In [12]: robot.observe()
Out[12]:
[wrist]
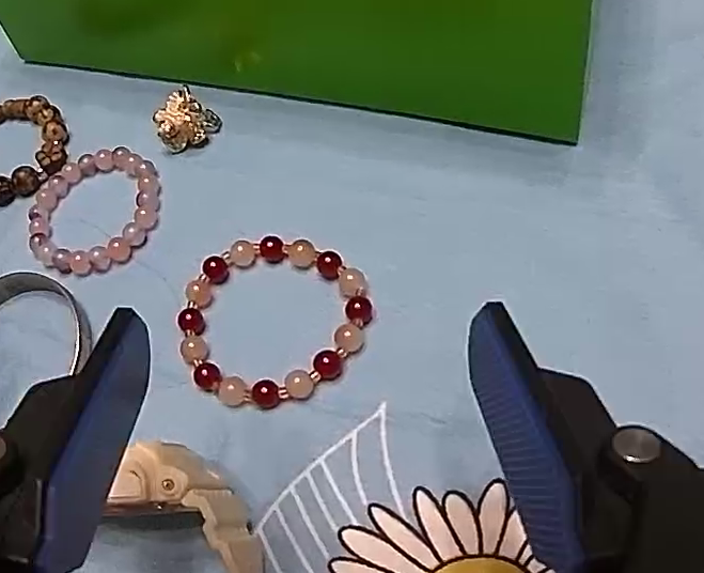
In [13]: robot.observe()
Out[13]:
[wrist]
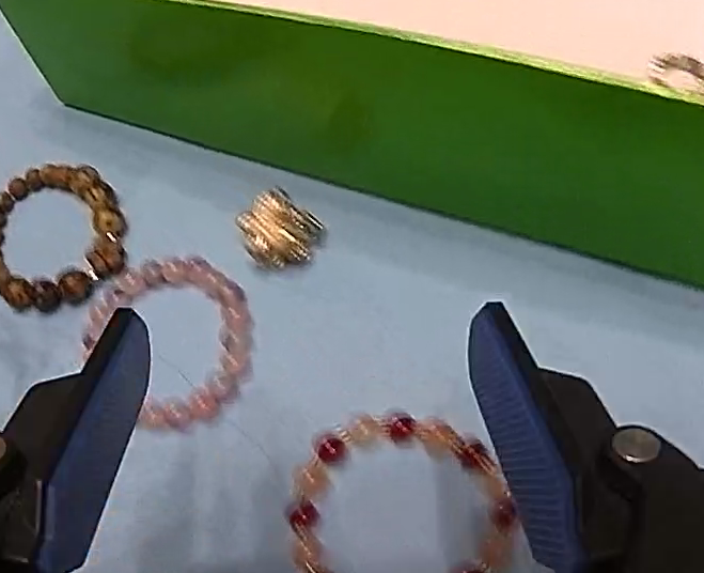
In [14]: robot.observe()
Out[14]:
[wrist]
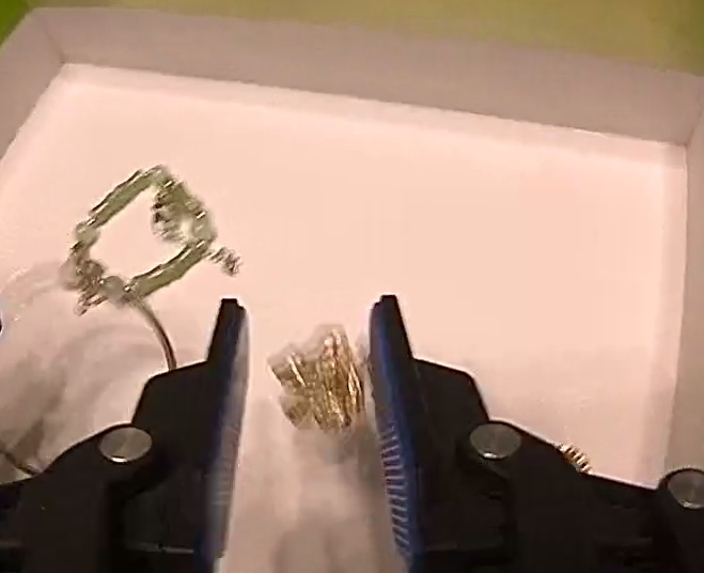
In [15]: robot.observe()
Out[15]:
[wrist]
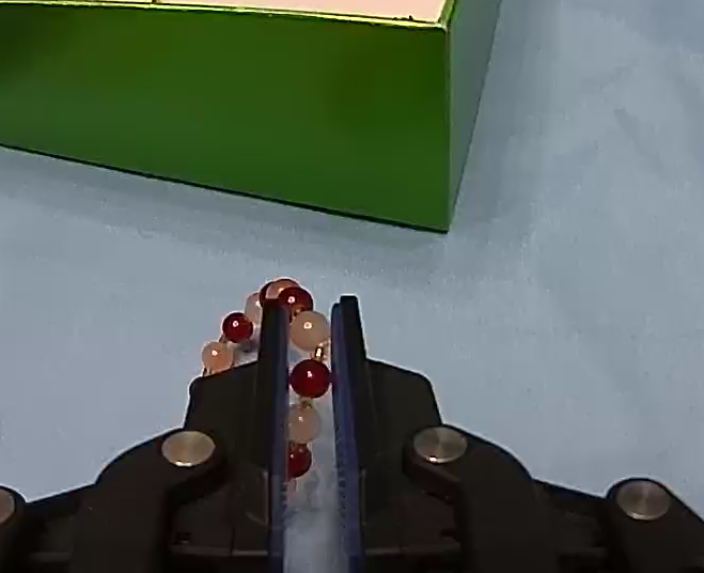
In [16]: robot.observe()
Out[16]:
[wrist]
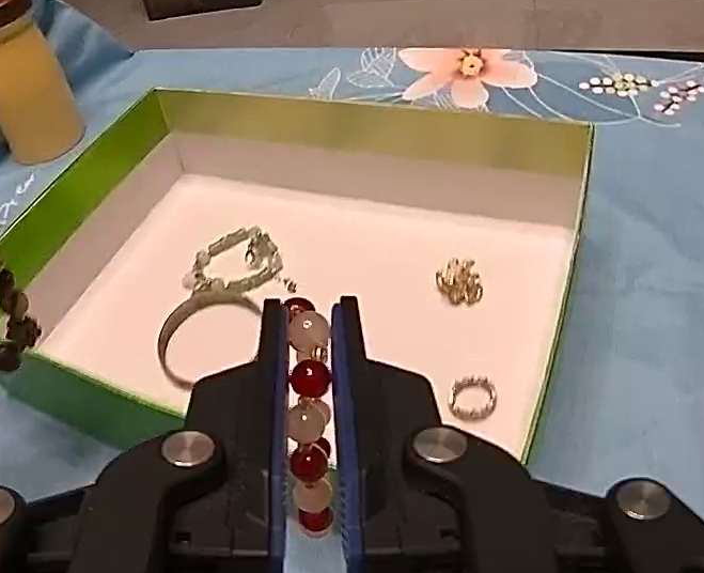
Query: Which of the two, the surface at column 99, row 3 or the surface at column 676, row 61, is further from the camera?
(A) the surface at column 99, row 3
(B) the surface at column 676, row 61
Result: (A)
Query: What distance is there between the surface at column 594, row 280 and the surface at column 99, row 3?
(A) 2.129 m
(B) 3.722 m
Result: (A)
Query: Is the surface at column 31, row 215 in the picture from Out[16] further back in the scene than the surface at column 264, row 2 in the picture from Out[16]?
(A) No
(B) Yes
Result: (A)
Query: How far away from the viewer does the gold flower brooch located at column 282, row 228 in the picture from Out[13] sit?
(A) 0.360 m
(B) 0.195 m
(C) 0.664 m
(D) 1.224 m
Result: (B)
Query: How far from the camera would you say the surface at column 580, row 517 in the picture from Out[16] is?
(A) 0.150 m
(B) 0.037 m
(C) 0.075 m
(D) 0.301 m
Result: (C)
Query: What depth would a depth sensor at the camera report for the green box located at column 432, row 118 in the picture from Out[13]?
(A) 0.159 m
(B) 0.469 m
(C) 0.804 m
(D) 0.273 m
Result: (A)
